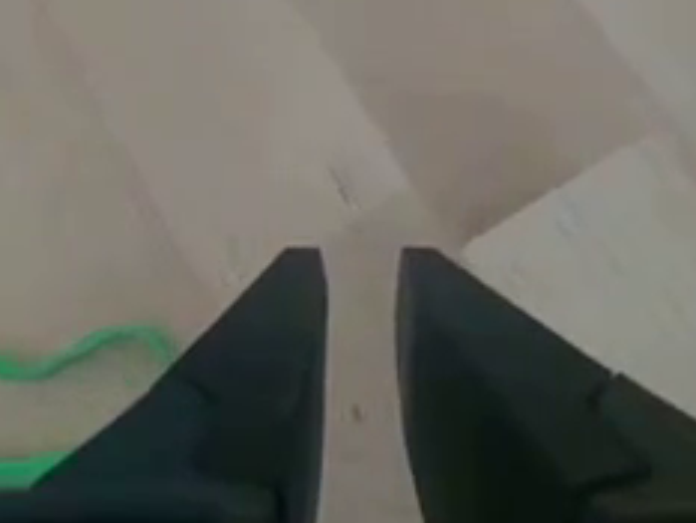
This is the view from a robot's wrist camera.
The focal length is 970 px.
Question: What's the distance to the point at (x=73, y=428) from the camera position? (in meters) No need to be exact.
Answer: 0.19m.

Question: The point at (x=171, y=458) and the point at (x=222, y=207): which one is nearer to the camera?
Answer: The point at (x=171, y=458).

Question: Guess how far the point at (x=237, y=100) is from the lens. (in meters) No need to be exact.
Answer: 0.20m.

Question: Estimate depth: the point at (x=61, y=147). (in meters) No need to be exact.
Answer: 0.20m.

